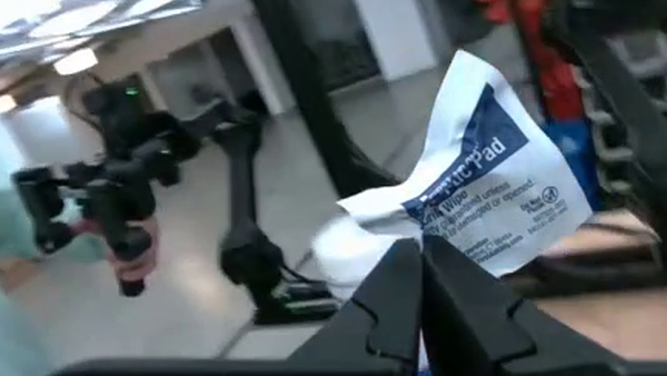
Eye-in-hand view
deeper of the white packet at (465, 205) and the spot at pixel (321, 97)	spot at pixel (321, 97)
point-to-point distance the spot at pixel (472, 211)–the spot at pixel (612, 142) (meters)	2.23
the spot at pixel (25, 59) depth (from camera) (meters)	4.76
spatial distance the spot at pixel (270, 184) to the white packet at (465, 205) (meters)	4.50
camera depth of the spot at pixel (612, 142) (meters)	2.01
camera-to-spot at pixel (270, 184) distance (meters)	4.57
the spot at pixel (193, 247) vs the spot at pixel (472, 211) closest	spot at pixel (472, 211)
